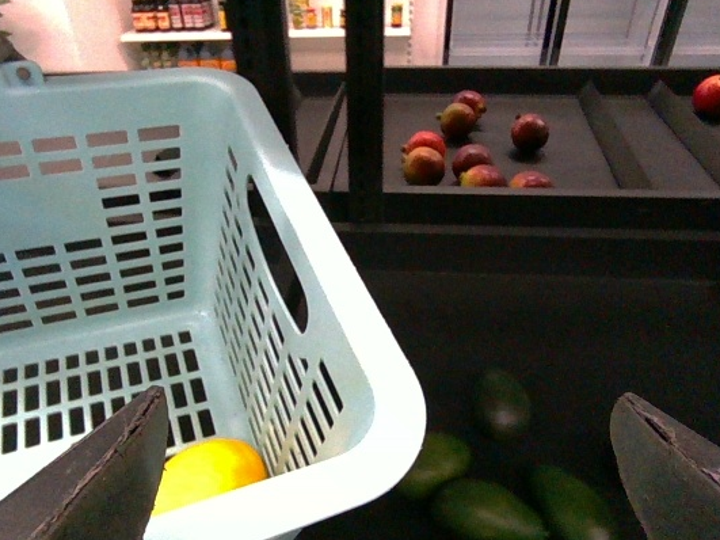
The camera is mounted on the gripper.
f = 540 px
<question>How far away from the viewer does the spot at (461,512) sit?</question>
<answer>42.8 centimeters</answer>
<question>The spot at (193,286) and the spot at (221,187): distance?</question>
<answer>10.1 centimeters</answer>
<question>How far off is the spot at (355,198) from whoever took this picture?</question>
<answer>50.5 centimeters</answer>
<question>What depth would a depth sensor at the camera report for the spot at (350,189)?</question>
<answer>49.4 centimeters</answer>
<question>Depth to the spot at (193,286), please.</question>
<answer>42.2 centimeters</answer>
